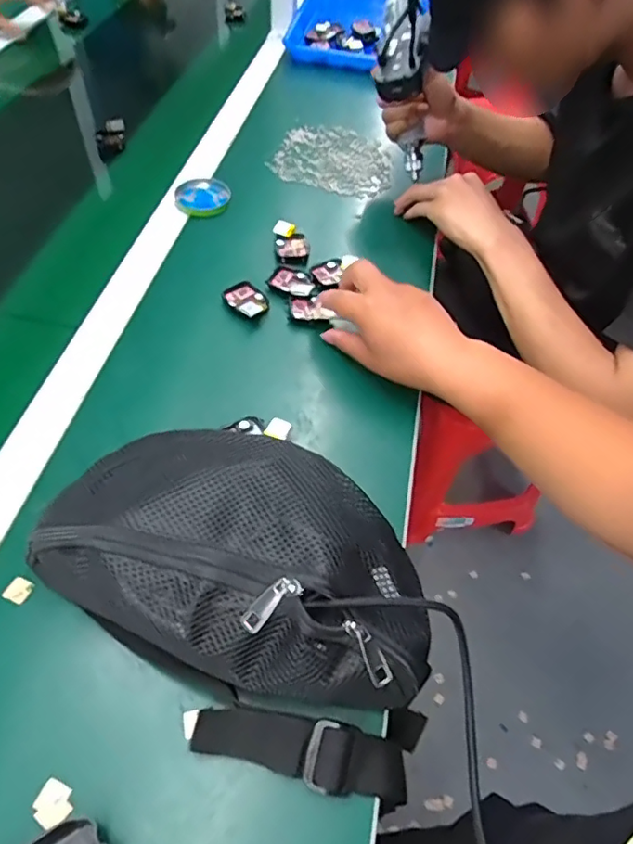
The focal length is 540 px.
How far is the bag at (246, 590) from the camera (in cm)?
35.7
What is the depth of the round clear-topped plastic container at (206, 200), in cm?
67.6
